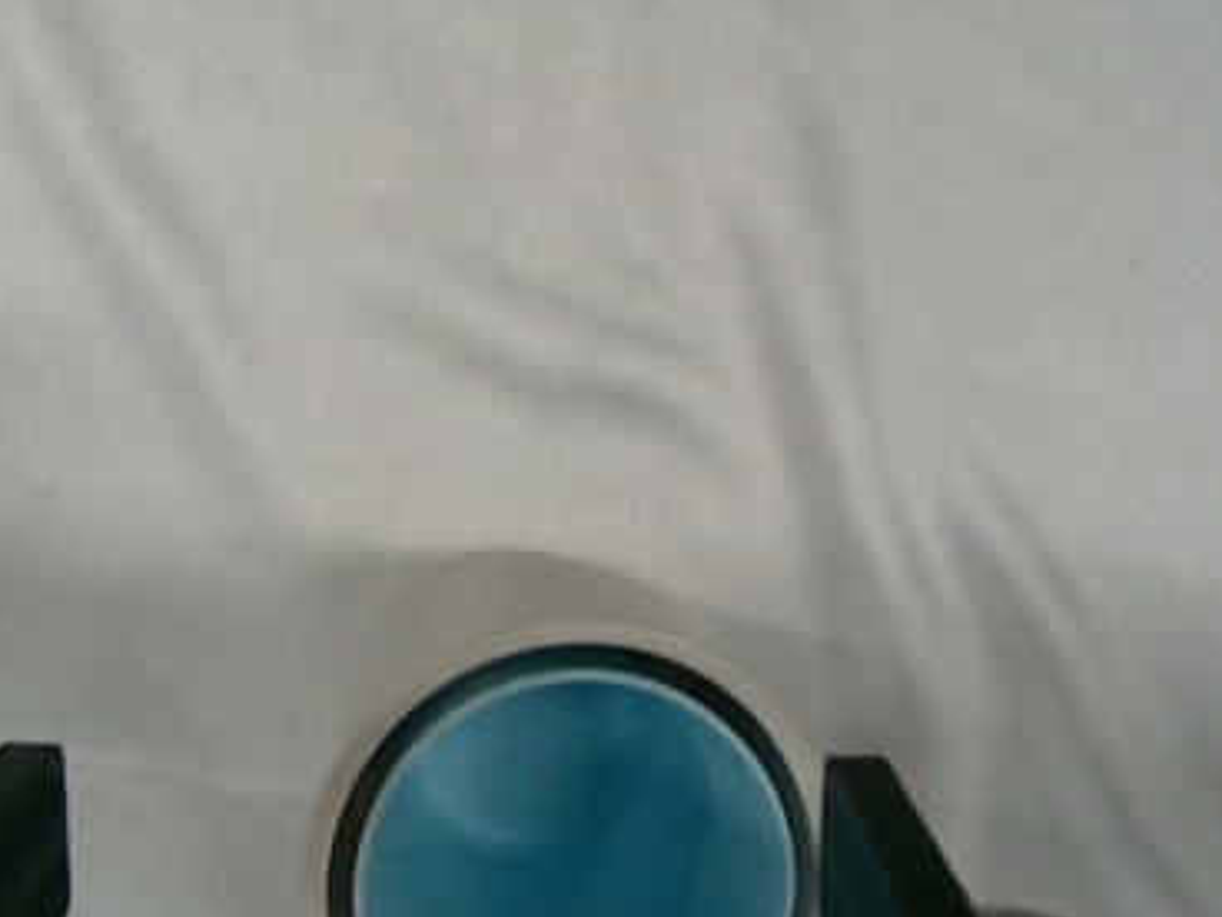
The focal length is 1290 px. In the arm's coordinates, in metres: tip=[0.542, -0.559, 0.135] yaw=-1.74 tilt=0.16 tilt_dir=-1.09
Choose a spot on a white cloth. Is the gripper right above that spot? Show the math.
White cloth: pixel (831, 78)
Where the gripper would land: (428, 698)
Error right in the picture ~ 0.103 m
Error up in the picture ~ 0.121 m
Picture right, in the arm's axes = (cos(yaw), sin(yaw)) = (cos(-1.74), sin(-1.74)) = (-0.168, -0.986)
Picture up, in the arm's axes = (-sin(yaw), cos(yaw)) = (0.986, -0.168)
Move = error right * picture right + error up * picture up = 0.103 * (-0.168, -0.986) + 0.121 * (0.986, -0.168) = (0.102, -0.122) m
Goal = tip + move = (0.542, -0.559) + (0.102, -0.122) = (0.644, -0.681) m
Length of the move = sqrt(0.102**2 + (-0.122)**2) = 0.159 m
Lined up (within 0.02 m)? 0.159 >= 0.02, so no
